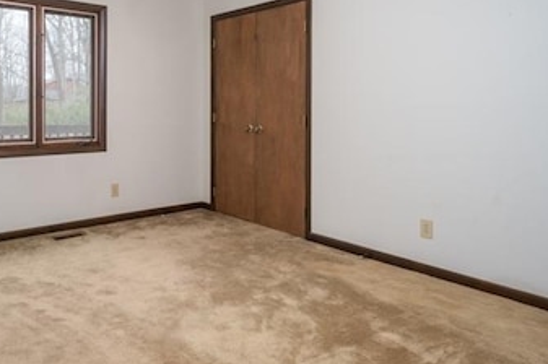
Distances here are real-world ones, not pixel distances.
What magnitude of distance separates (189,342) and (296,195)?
2214 mm

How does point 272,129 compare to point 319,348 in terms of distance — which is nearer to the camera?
point 319,348

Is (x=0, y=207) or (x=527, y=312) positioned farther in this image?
(x=0, y=207)

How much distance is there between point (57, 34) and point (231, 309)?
2.96 metres

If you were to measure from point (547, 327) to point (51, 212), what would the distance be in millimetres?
3646

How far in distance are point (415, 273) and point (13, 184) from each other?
3.22 meters

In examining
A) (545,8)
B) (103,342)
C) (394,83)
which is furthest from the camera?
(394,83)

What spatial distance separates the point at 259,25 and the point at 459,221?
2.44m

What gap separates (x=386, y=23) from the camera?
365 centimetres

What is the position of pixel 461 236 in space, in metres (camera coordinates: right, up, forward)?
(1.18, -0.33, 3.44)

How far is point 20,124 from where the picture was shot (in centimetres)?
390

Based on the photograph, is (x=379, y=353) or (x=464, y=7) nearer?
(x=379, y=353)

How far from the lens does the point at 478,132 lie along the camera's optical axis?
3.29 metres

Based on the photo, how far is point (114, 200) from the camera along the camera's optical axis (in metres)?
4.61

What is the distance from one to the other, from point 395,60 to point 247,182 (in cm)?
189

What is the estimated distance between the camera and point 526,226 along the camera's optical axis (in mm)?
3158

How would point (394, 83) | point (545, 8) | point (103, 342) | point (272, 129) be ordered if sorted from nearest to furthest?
point (103, 342), point (545, 8), point (394, 83), point (272, 129)

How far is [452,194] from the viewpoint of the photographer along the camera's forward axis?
3.45 metres

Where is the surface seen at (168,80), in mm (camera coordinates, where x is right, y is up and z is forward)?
(-1127, 1078, 4915)

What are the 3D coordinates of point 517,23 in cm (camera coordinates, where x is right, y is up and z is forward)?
(141, 95, 304)

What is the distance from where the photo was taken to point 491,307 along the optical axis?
307 cm

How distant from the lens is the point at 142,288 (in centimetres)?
301

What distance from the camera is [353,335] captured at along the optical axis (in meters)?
2.59
